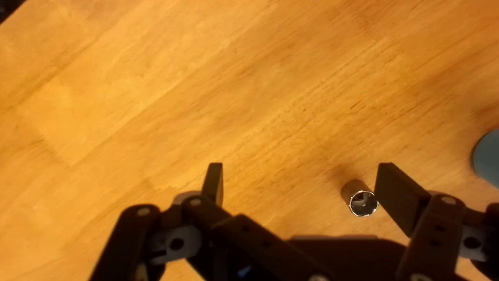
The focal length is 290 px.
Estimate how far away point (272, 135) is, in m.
0.281
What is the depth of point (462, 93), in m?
0.261
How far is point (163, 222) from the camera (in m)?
0.108
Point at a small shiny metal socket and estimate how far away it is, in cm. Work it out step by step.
Location: (359, 198)
Opposite edges: (348, 181), (369, 214)
Size in the image = √((369 - 348)² + (214 - 181)²) = 39 px
Actual size ≈ 3.6 cm
Depth = focal length · actual size / size in the image = 290 · 3.6 / 39 = 26.8 cm
